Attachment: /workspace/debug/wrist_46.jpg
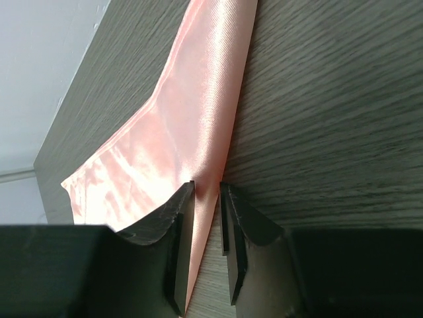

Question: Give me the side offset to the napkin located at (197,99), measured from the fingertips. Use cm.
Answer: left 0.6 cm

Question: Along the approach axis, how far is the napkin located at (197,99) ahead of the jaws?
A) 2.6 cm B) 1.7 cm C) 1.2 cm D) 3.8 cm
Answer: D

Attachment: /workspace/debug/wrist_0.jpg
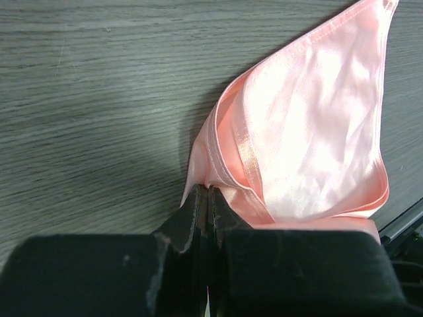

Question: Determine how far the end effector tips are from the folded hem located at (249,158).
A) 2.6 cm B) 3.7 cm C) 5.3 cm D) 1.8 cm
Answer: B

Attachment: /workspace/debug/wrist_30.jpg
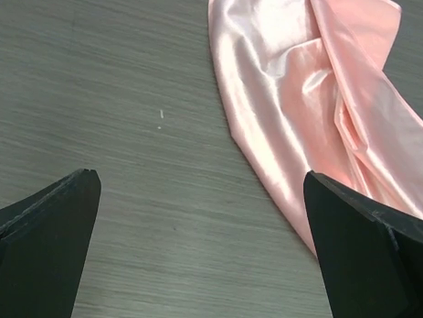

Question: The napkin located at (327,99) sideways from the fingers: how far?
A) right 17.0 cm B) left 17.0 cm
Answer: A

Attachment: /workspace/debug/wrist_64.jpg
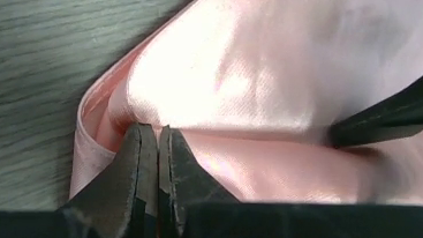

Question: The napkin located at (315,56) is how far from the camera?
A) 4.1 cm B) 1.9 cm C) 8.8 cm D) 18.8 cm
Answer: D

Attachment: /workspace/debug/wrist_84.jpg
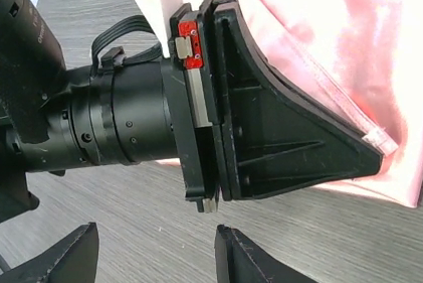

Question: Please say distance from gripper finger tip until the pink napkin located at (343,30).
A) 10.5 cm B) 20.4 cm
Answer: B

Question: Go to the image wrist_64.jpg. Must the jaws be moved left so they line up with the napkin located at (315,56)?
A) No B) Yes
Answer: A

